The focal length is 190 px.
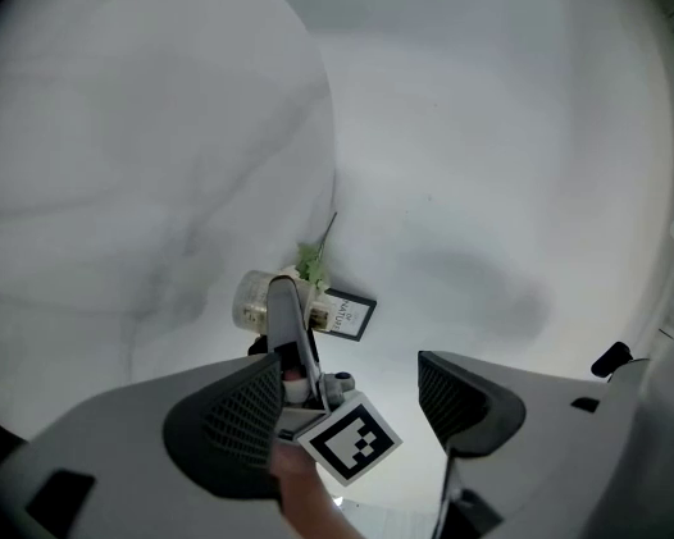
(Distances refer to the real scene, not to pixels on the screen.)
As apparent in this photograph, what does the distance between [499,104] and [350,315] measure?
29.50 inches

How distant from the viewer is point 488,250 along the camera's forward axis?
0.426m

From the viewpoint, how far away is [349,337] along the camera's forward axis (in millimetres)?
599

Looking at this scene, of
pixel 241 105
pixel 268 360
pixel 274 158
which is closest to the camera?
pixel 268 360

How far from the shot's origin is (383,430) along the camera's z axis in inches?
5.14

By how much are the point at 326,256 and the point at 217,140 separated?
1.457 feet

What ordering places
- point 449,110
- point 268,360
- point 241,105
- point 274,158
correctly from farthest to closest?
point 449,110 > point 274,158 > point 241,105 > point 268,360

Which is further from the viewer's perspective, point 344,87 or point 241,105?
point 344,87

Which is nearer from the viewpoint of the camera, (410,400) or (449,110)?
(449,110)

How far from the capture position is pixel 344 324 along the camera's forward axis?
582 millimetres

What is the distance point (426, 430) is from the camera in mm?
673

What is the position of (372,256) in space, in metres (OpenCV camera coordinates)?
(0.097, -0.035, 0.526)

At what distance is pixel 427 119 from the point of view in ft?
1.264

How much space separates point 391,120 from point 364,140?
0.090m

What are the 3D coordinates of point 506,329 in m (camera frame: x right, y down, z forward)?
(0.524, 0.200, 0.460)

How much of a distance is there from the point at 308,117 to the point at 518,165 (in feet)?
1.758

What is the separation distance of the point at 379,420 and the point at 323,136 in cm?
37.0

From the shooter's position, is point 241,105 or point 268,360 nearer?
point 268,360

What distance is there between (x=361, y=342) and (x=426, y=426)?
0.549 meters

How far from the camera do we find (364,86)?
15.95 inches

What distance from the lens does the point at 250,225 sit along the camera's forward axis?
21.9 centimetres

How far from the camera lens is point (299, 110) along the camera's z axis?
19.6cm

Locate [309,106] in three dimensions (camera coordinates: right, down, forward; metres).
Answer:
(-0.042, -0.212, 0.207)
